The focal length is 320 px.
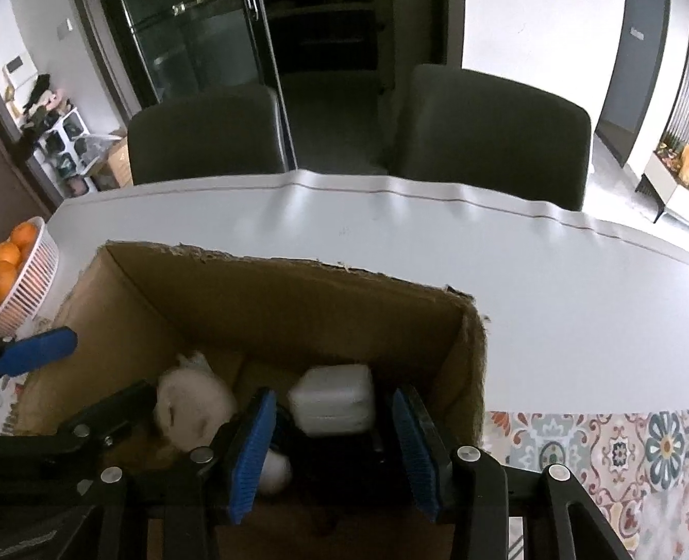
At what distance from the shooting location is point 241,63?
43.24 inches

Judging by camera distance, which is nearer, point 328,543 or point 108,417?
point 108,417

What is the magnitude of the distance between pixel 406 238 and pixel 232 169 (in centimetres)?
32.1

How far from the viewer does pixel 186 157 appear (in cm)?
49.4

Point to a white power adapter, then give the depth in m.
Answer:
(334, 397), 0.179 m

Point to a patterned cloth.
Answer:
(638, 453)

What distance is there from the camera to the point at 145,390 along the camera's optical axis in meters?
0.12

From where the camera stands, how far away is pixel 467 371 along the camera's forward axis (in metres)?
0.12

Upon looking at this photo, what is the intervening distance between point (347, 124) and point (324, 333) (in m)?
1.98

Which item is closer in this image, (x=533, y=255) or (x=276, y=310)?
(x=276, y=310)

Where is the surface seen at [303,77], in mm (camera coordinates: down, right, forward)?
(-1950, -362, 2568)

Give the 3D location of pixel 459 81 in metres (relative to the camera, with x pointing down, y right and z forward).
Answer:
(-0.357, 0.205, 0.458)

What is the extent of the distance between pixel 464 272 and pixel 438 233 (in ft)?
0.20

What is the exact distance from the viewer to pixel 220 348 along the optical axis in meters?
0.26

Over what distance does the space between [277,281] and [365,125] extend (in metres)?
1.98

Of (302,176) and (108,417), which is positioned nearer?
(108,417)

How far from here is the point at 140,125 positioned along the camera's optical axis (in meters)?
0.48

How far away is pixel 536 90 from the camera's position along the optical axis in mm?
425

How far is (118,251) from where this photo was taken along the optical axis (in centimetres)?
17.0
